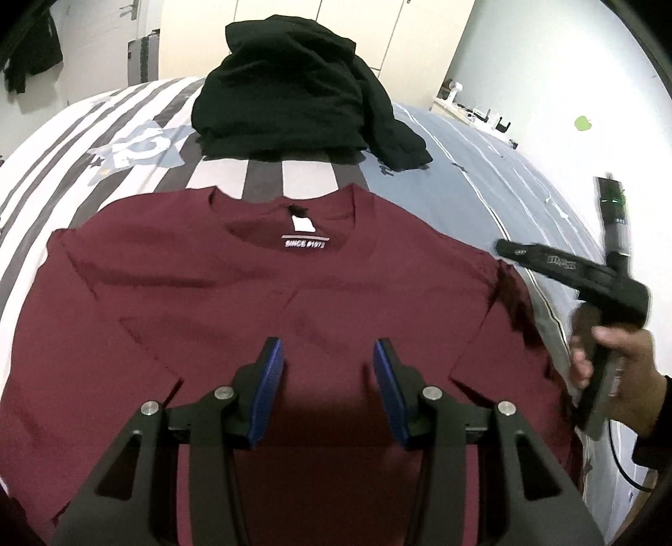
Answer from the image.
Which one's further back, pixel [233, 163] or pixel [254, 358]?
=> Pixel [233, 163].
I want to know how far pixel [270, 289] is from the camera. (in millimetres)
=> 165 mm.
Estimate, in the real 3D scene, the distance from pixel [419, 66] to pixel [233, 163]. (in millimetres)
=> 1384 mm.
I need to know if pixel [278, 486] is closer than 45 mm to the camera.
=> No.
